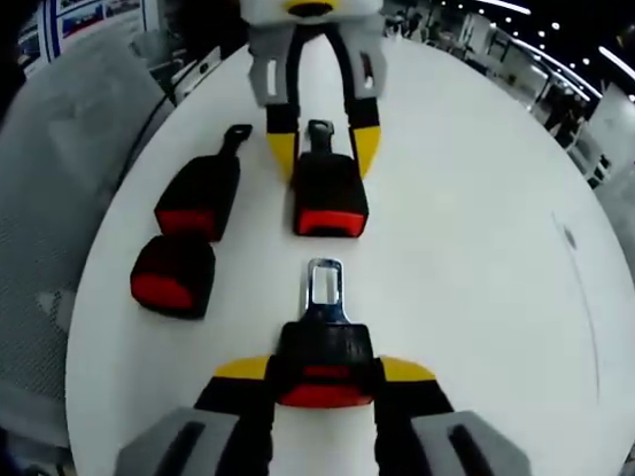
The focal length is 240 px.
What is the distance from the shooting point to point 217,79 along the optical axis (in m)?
0.350

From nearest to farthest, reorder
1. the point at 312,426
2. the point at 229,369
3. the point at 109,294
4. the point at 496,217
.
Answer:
the point at 229,369
the point at 312,426
the point at 109,294
the point at 496,217

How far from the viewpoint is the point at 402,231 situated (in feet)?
0.620

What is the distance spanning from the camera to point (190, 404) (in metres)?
0.104

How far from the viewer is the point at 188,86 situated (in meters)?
0.533

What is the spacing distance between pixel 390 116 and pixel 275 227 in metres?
0.250

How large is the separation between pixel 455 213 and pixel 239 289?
0.664 ft

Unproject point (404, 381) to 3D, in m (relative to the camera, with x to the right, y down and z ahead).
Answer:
(0.034, 0.054, 0.077)

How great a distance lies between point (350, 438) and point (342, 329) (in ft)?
0.228

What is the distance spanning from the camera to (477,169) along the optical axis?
0.265 m

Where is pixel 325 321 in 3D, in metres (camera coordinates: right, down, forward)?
(0.005, 0.047, 0.131)

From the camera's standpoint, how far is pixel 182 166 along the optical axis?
8.25 inches

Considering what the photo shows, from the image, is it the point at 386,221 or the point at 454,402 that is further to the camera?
the point at 386,221

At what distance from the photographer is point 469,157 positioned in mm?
277

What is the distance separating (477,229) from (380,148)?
0.441 feet

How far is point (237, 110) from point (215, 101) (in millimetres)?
58

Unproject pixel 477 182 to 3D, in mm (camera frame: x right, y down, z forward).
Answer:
(195, -70, 247)

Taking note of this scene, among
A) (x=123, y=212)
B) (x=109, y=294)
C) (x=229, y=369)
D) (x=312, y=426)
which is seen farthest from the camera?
(x=123, y=212)

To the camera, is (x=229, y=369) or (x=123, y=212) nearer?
(x=229, y=369)

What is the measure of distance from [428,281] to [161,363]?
19.4 cm

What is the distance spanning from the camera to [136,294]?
114 mm

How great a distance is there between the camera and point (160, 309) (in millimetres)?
120

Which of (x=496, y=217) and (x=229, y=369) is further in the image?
(x=496, y=217)
